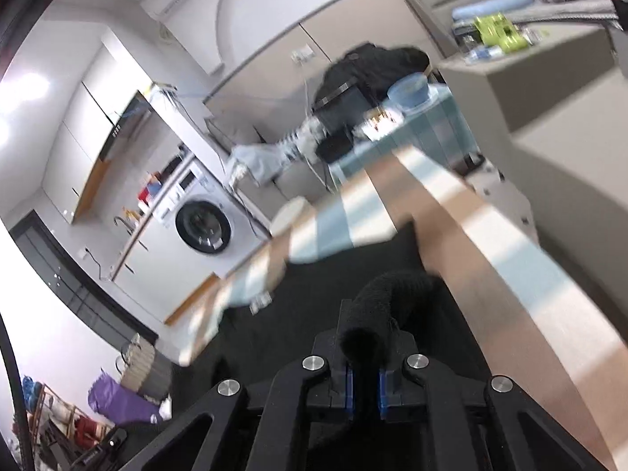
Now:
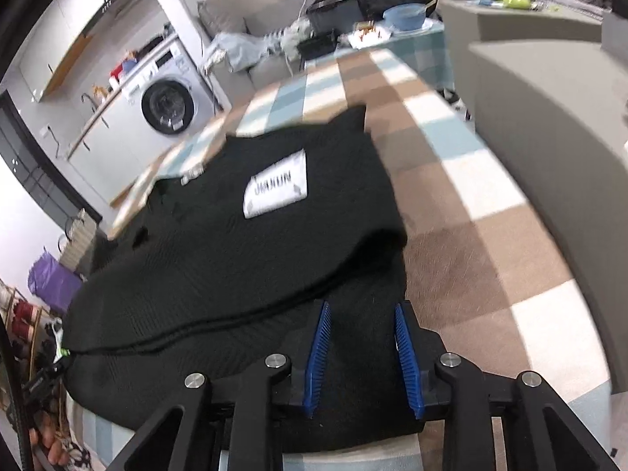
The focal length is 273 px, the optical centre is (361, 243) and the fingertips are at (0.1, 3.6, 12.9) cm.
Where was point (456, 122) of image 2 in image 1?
[528, 249]
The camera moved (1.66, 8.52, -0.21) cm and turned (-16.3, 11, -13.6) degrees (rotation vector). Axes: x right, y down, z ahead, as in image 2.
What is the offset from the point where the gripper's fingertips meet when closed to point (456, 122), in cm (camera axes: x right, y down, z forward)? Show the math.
In image 1: (528, 249)
Lens distortion: too large to triangulate
Depth ≈ 22.9 cm
Right of the camera ≈ 9.0 cm
Down from the camera ≈ -11.5 cm
From the fingertips = (right, down, depth) - fingertips = (9.0, -11.5, 22.9) - (0.1, 3.6, 12.9) = (8.9, -15.1, 10.0) cm
Would closing now pinch that exact spot? no
